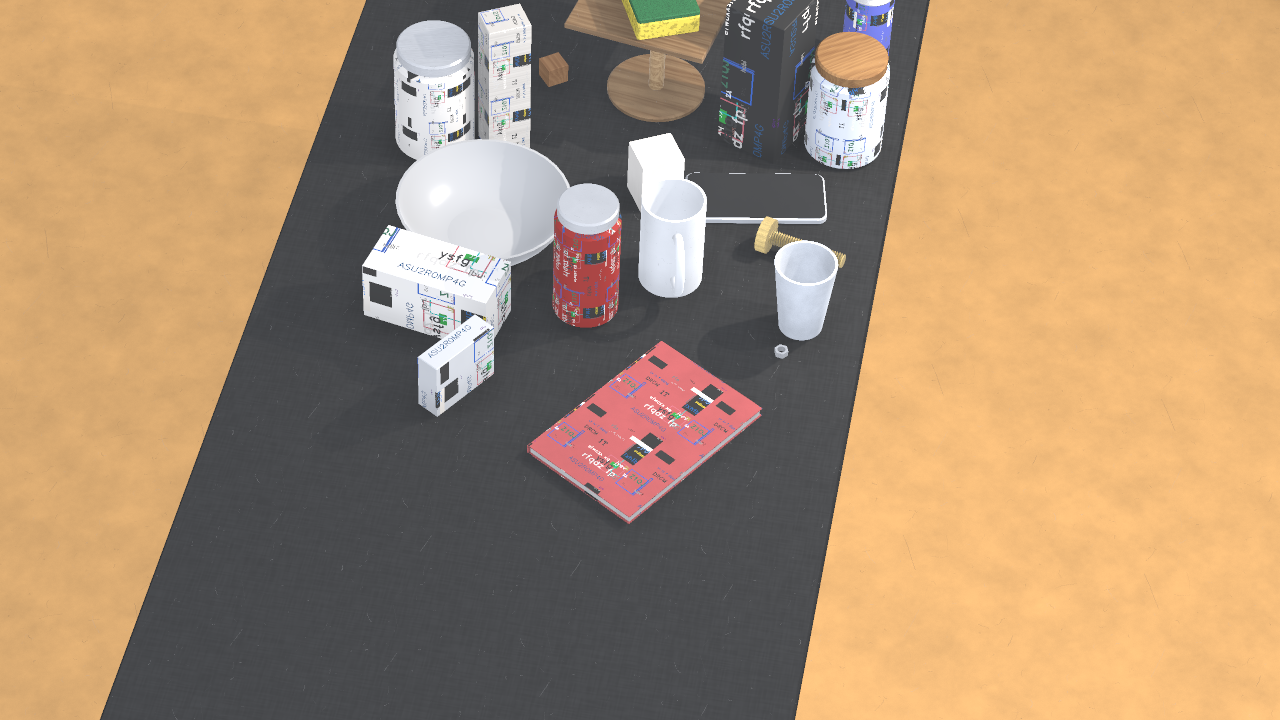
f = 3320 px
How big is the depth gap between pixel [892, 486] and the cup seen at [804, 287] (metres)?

0.95 meters.

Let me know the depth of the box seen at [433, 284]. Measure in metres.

3.39 meters.

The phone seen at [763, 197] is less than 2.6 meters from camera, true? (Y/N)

N.

